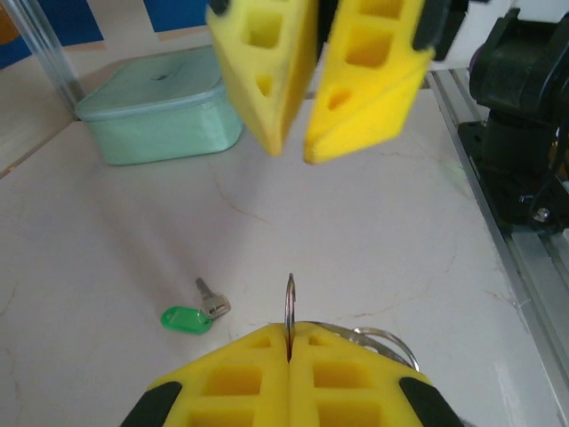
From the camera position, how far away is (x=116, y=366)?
28.2 centimetres

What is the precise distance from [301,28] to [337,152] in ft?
0.12

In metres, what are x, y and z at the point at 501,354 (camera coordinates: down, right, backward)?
(0.099, 0.151, -0.241)

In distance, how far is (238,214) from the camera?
0.41 meters

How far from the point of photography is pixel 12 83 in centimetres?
64.1

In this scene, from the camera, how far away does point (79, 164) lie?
1.868 feet

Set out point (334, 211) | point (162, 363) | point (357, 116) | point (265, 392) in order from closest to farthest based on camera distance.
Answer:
point (265, 392) < point (357, 116) < point (162, 363) < point (334, 211)

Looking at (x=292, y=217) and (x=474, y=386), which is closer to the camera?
(x=474, y=386)

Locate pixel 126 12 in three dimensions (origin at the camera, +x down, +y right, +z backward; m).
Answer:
(-0.372, -0.294, -0.643)

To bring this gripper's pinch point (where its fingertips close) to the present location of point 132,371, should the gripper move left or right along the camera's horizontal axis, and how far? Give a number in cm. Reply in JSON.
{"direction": "left", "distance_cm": 12.4}

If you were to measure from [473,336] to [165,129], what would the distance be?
0.44m

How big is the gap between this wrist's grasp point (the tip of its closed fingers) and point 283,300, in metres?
0.22

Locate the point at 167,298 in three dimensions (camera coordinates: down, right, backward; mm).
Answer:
(80, -111, -328)

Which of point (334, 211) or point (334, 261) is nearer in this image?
point (334, 261)

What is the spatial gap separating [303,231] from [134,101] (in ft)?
1.03

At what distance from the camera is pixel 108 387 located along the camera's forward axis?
270 mm

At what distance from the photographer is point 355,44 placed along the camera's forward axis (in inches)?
3.51

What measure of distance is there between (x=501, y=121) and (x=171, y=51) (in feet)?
1.96

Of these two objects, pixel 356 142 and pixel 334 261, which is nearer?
pixel 356 142

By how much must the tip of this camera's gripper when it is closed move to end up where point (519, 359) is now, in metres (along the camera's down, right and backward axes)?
(0.066, 0.159, -0.143)

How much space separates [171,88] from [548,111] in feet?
1.49

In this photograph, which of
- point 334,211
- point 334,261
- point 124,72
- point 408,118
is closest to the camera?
point 334,261

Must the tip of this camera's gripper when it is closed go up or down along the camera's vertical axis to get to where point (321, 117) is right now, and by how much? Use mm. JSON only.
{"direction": "up", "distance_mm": 58}

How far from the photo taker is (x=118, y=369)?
281 mm

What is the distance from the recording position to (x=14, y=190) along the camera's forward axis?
53.8cm

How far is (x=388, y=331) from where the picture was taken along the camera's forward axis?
0.27 m

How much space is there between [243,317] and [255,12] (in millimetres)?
253
